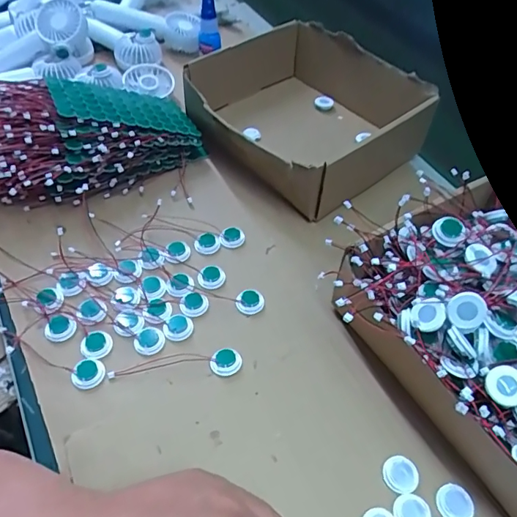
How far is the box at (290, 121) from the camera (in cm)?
50.4
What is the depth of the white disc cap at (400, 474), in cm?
30.8
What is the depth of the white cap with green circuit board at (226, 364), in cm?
34.9
